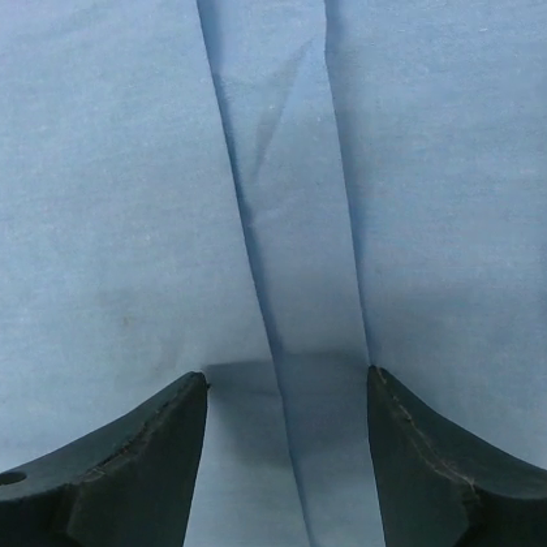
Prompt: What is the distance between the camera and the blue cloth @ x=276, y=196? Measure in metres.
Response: approximately 0.147 m

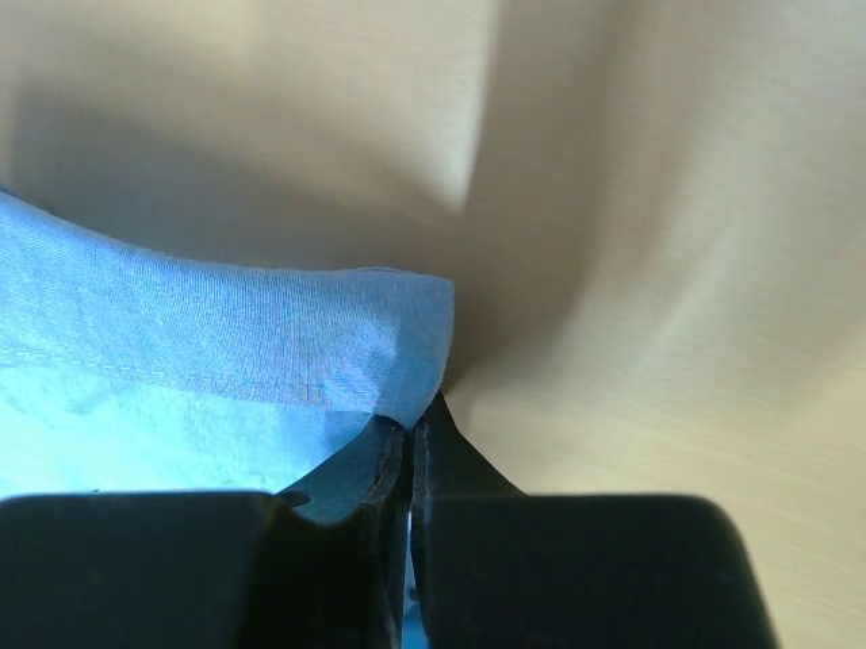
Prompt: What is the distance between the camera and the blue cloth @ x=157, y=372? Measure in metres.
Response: approximately 0.133 m

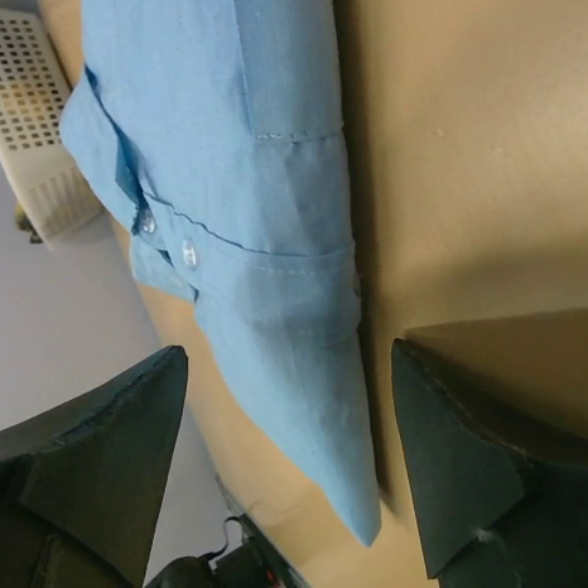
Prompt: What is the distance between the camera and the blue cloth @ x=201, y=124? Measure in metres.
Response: approximately 0.142 m

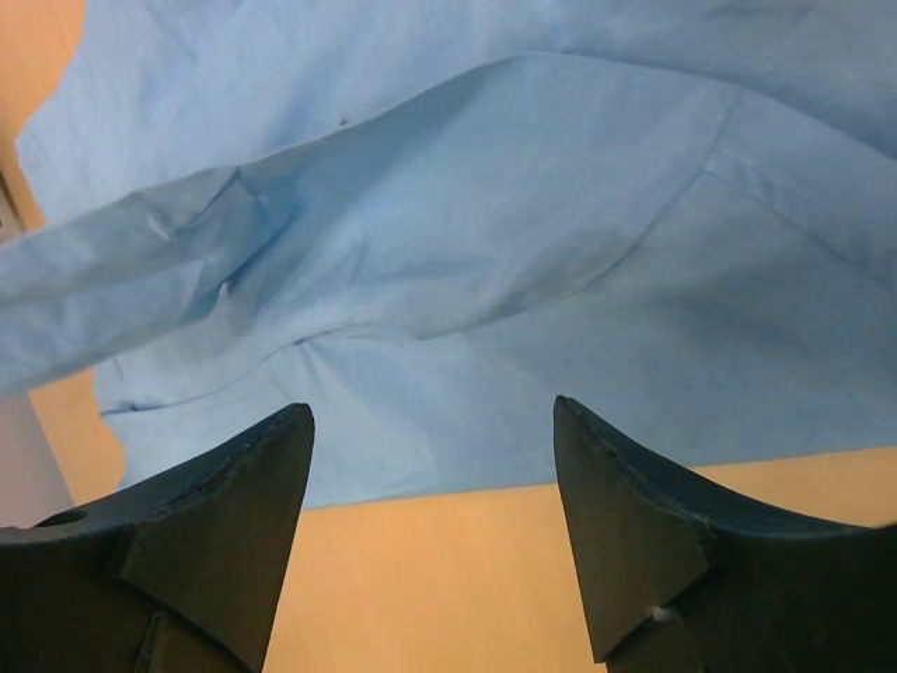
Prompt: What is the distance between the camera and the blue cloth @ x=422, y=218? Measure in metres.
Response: approximately 0.215 m

